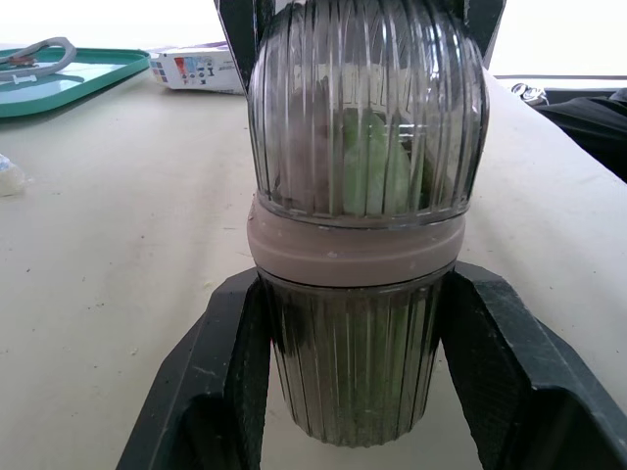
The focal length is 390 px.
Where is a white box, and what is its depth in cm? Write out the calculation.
Pixel: (201, 69)
Opposite edges: (193, 47), (197, 89)
Apparent span = √((197 - 193)² + (89 - 47)²) = 42 px
Real span ≈ 4.0 cm
Distance from the camera = focal length × real span / apparent span = 390 × 4.0 / 42 = 37.1 cm
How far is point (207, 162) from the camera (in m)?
0.267
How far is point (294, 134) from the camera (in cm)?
6.2
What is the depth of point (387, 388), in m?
0.084
